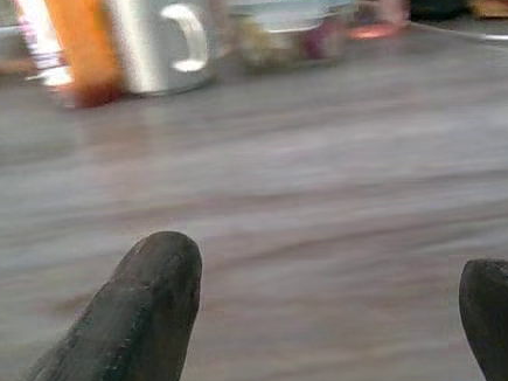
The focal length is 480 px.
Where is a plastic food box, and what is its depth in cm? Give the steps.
Location: (292, 19)
Opposite edges: (234, 27), (352, 14)
Size in the image = sqrt((352 - 234)^2 + (27 - 14)^2) = 119 px
Actual size: about 10.4 cm
Depth = focal length * actual size / size in the image = 480 * 10.4 / 119 = 41.9 cm
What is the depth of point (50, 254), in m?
0.214
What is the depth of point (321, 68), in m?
0.418
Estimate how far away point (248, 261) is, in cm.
19.8
